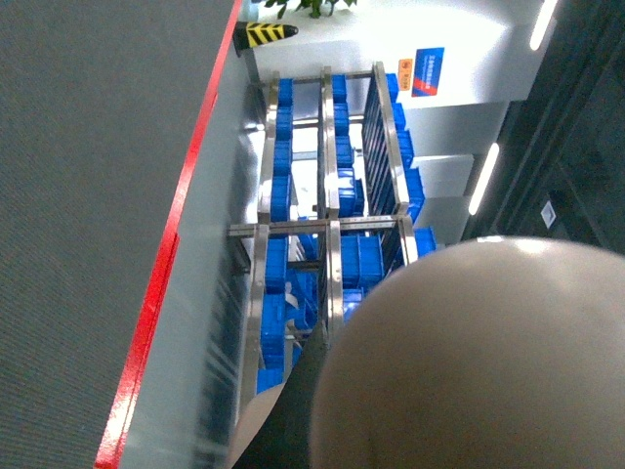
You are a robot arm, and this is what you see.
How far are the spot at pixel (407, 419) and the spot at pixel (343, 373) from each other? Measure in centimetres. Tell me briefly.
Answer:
From the spot at pixel (407, 419) to the spot at pixel (343, 373) it is 1.7 centimetres.
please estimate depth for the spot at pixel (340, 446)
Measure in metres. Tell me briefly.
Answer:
Relative to the camera, the spot at pixel (340, 446) sits at a depth of 0.075 metres.
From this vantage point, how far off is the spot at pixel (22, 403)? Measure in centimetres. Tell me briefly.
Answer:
The spot at pixel (22, 403) appears at a camera distance of 20.3 centimetres.
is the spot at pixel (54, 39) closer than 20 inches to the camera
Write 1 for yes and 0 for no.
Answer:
1
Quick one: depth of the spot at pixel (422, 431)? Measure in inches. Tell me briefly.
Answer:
The range from the camera to the spot at pixel (422, 431) is 2.6 inches.
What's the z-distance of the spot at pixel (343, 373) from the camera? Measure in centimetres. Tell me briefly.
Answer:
The spot at pixel (343, 373) sits 8.0 centimetres from the camera.
